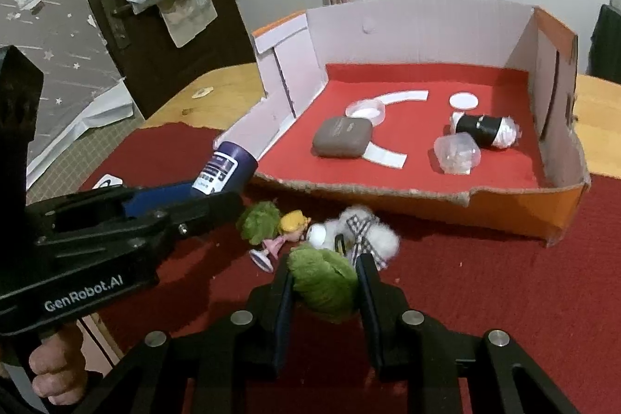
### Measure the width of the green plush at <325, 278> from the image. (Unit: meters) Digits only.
0.022

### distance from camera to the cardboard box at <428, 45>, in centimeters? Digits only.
28.3

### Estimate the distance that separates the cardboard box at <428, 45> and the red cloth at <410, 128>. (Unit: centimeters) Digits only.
11.4

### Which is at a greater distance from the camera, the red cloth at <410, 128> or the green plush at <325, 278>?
red cloth

